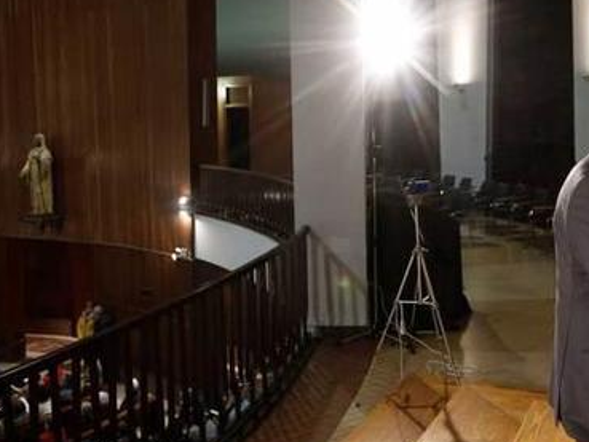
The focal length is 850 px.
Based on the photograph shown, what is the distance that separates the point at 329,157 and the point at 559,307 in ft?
17.0

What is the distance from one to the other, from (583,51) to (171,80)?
241 inches

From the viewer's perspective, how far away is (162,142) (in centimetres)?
1356

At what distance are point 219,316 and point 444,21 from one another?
10580 mm

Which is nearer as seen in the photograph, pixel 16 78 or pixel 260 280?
pixel 260 280

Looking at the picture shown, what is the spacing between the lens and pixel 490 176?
14.1m

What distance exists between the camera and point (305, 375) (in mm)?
6292

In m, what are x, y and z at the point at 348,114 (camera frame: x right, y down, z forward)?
(0.48, -0.94, 7.55)

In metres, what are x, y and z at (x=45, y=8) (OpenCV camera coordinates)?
(-4.27, -3.64, 15.06)

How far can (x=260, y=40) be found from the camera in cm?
1809

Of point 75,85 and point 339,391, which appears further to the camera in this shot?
point 75,85

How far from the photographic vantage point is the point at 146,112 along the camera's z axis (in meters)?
13.8

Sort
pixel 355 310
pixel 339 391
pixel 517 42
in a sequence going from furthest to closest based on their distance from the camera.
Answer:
pixel 517 42
pixel 355 310
pixel 339 391

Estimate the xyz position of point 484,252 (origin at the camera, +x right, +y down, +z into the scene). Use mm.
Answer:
(2556, 431, 11355)

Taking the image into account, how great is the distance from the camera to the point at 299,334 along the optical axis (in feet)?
22.1

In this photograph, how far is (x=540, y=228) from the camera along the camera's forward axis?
1224 centimetres

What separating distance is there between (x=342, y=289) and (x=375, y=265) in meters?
0.37

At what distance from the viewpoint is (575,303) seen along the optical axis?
2390 mm

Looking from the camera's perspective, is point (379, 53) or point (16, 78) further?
point (16, 78)

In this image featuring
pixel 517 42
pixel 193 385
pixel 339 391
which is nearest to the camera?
pixel 193 385

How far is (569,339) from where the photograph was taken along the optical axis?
2.42m

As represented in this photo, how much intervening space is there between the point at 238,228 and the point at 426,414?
7.09 metres

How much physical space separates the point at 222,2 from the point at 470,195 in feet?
24.9
